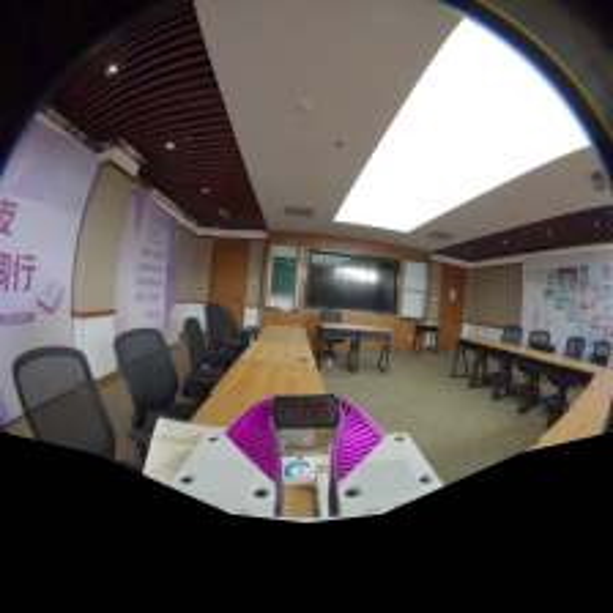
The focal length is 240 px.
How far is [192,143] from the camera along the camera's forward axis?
1.814m

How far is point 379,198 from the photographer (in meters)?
3.017

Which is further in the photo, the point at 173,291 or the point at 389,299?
the point at 389,299

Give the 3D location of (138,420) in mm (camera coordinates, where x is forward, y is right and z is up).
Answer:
(848, -832, -566)

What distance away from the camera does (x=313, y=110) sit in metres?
1.391

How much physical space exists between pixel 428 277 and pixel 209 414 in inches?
246.28

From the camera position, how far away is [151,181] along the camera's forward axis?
2.499m

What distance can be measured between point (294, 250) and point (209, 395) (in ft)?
14.557

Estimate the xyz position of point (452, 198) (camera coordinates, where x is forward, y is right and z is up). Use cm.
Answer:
(246.0, 190.5, 139.7)

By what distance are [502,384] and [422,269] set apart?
3.808 m

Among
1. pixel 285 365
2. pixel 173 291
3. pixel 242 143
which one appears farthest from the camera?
pixel 173 291

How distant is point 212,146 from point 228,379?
2250 mm

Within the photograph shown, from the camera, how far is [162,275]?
349.8cm

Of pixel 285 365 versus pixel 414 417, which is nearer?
pixel 285 365

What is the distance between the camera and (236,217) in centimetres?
439.1

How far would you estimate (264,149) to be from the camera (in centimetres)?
201.9

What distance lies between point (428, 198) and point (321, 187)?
1.455 m

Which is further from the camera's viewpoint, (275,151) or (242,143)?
(275,151)

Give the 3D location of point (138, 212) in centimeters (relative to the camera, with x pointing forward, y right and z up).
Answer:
(240.6, -224.8, 124.5)

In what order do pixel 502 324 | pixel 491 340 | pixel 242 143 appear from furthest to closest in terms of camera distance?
pixel 502 324, pixel 491 340, pixel 242 143

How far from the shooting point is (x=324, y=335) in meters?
3.704

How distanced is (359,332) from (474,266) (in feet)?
15.968

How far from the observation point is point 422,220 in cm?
354.1
